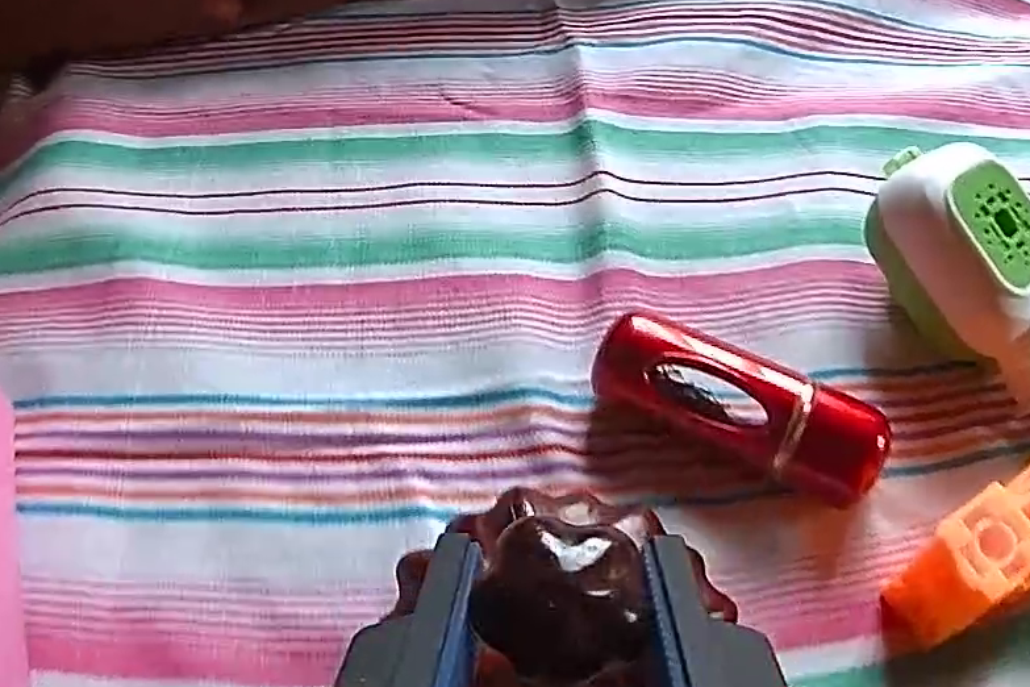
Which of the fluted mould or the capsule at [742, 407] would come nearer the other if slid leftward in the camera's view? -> the capsule
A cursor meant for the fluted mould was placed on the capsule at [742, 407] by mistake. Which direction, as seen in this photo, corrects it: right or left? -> left
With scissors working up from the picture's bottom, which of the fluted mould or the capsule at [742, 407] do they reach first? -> the fluted mould
